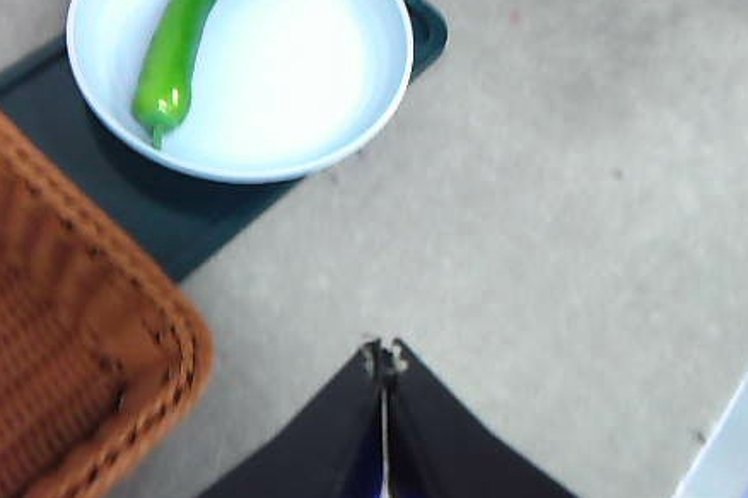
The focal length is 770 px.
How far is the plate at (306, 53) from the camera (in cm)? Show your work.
Physical span ≈ 20.2 cm
Opposite edges: (67, 42), (412, 42)
Span in pixels = 412 − 67 = 345 px
Distance from the camera = focal length × physical span / span in pixels = 770 × 20.2 / 345 = 45.1 cm
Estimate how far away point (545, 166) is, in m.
0.485
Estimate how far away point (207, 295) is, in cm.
41.5
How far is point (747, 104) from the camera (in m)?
0.534
